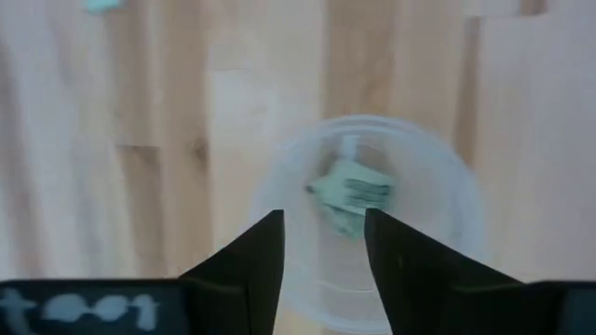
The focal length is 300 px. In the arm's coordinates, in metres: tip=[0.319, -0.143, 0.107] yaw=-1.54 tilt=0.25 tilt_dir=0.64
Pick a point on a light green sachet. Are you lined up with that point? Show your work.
Light green sachet: pixel (349, 190)
Spot straight below the gripper: (336, 174)
Error right in the image ≈ 0.010 m
Error up in the image ≈ -0.011 m
Image right, in the arm's axes = (cos(yaw), sin(yaw)) = (cos(-1.54), sin(-1.54)) = (0.031, -1.000)
Image up, in the arm's axes = (-sin(yaw), cos(yaw)) = (1.000, 0.031)
Move = error right × image right + error up × image up = 0.010 × (0.031, -1.000) + (-0.011) × (1.000, 0.031) = (-0.011, -0.010) m
Target = tip + move = (0.319, -0.143) + (-0.011, -0.010) = (0.308, -0.153) m
Length of the move = √((-0.011)² + (-0.010)²) = 0.015 m
Lined up (within 0.02 m)? 0.015 < 0.02, so yes
